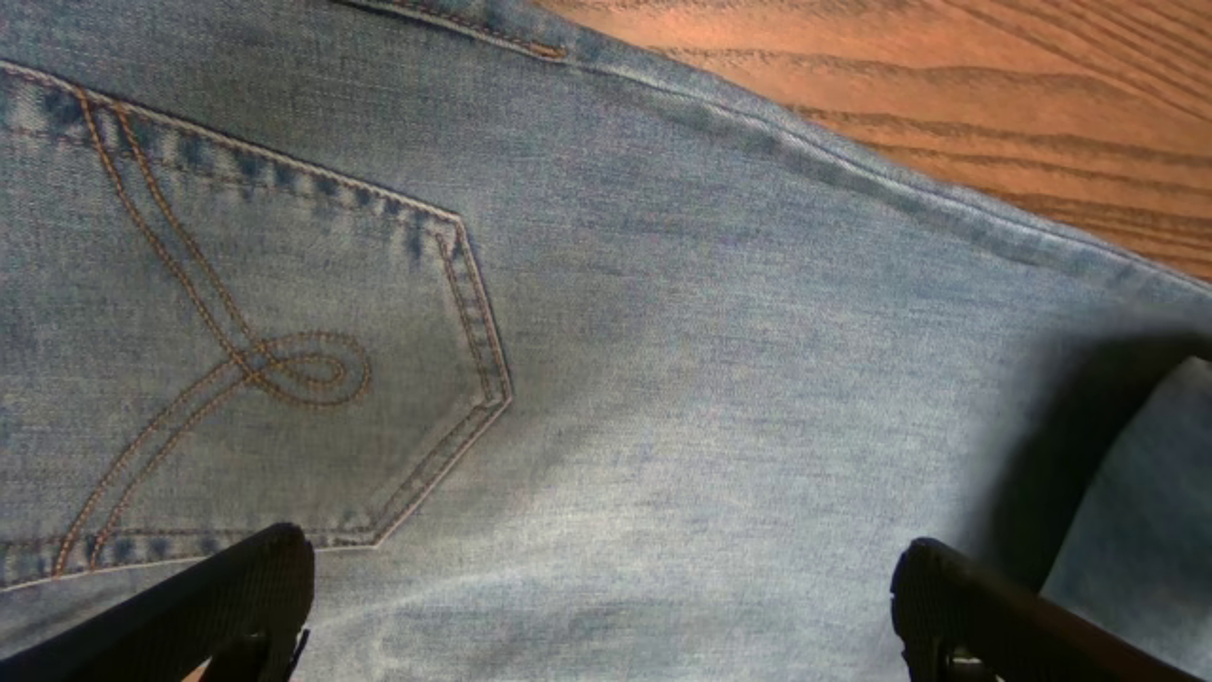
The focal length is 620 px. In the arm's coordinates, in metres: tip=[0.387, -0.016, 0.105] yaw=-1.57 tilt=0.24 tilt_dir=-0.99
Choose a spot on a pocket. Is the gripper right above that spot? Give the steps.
Pocket: at (254, 377)
Where the gripper would land: (535, 337)
Error right in the picture ≈ -0.086 m
Error up in the picture ≈ -0.009 m
Picture right, in the arm's axes = (cos(yaw), sin(yaw)) = (cos(-1.57), sin(-1.57)) = (0.001, -1.000)
Picture up, in the arm's axes = (-sin(yaw), cos(yaw)) = (1.000, 0.001)
Move = error right * picture right + error up * picture up = -0.086 * (0.001, -1.000) + (-0.009) * (1.000, 0.001) = (-0.009, 0.086) m
Target = tip + move = (0.387, -0.016) + (-0.009, 0.086) = (0.378, 0.070) m
Distance to move = sqrt((-0.009)^2 + 0.086^2) = 0.086 m
Lined up (within 0.02 m)? 0.086 >= 0.02, so no
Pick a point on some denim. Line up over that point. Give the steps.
Denim: at (468, 300)
Where the gripper would land: (535, 337)
Error right in the picture ≈ -0.020 m
Error up in the picture ≈ 0.014 m
Picture right, in the arm's axes = (cos(yaw), sin(yaw)) = (cos(-1.57), sin(-1.57)) = (0.001, -1.000)
Picture up, in the arm's axes = (-sin(yaw), cos(yaw)) = (1.000, 0.001)
Move = error right * picture right + error up * picture up = -0.020 * (0.001, -1.000) + 0.014 * (1.000, 0.001) = (0.014, 0.020) m
Target = tip + move = (0.387, -0.016) + (0.014, 0.020) = (0.401, 0.004) m
Distance to move = sqrt(0.014^2 + 0.020^2) = 0.024 m
Lined up already (within 0.02 m)? 0.024 >= 0.02, so no
